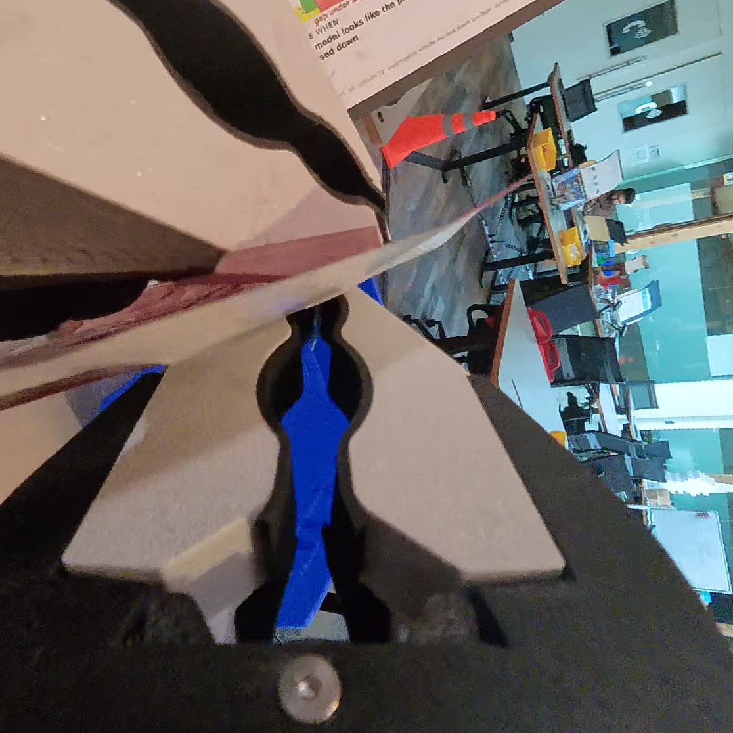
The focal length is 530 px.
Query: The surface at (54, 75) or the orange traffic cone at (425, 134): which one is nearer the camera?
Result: the surface at (54, 75)
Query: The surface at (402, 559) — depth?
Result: 2.8 in
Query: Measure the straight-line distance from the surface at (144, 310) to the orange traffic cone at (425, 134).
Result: 130.9 in
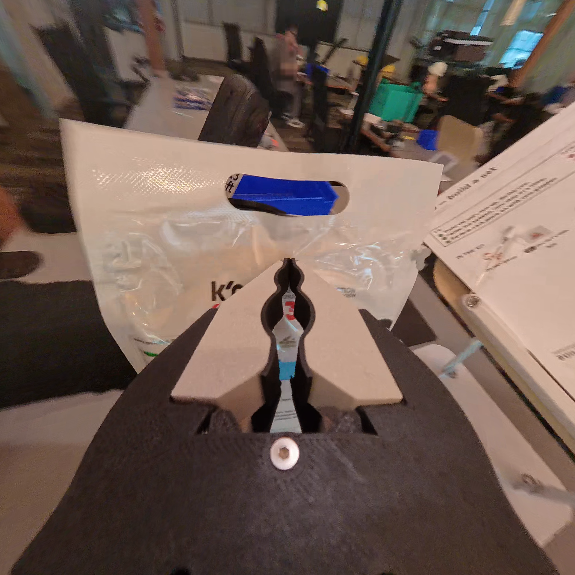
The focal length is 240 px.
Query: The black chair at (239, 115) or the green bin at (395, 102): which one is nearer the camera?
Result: the black chair
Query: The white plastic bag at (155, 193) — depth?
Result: 4.7 in
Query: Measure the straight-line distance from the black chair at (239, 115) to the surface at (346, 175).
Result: 3.7 in
